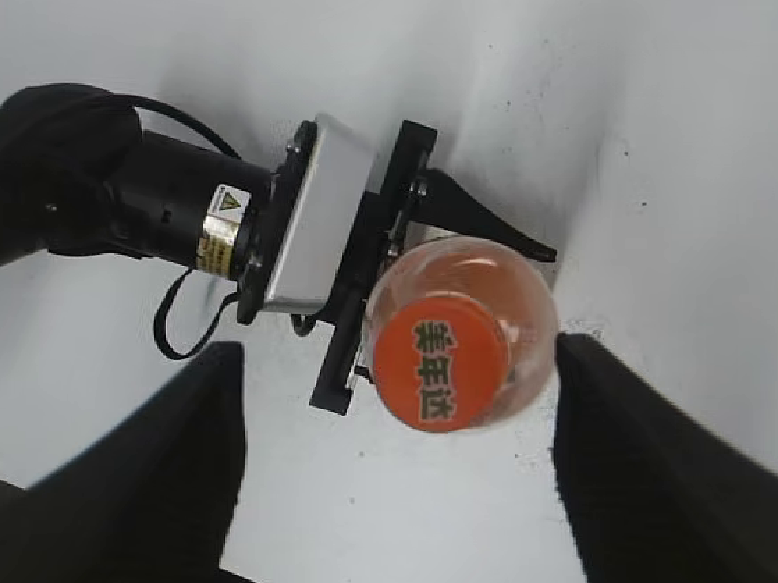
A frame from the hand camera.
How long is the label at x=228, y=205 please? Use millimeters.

Roughly 41 mm.

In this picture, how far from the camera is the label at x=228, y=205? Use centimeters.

Approximately 30.7 cm.

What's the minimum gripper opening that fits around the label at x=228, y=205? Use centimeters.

I'd put it at 1.5 cm.

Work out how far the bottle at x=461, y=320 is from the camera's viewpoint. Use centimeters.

Roughly 15.4 cm.

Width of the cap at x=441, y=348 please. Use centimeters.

Looks like 3.1 cm.

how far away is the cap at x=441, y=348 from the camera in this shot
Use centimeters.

Looks like 15.3 cm.

